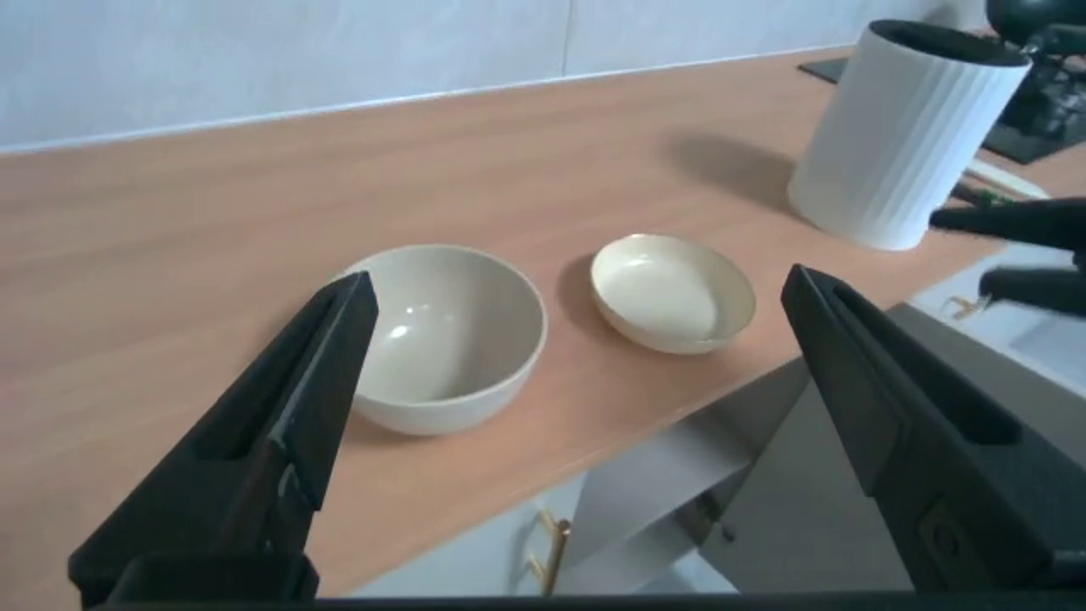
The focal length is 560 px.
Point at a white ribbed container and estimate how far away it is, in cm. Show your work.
Pixel: (898, 138)
Endpoints: (834, 97), (968, 164)
Size in the image = √((968 - 834)² + (164 - 97)²) = 150 px
Real size ≈ 13.0 cm
Depth = focal length × real size / size in the image = 560 × 13.0 / 150 = 48.5 cm
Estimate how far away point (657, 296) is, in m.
0.455
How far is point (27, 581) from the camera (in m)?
0.246
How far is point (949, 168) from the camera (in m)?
0.490
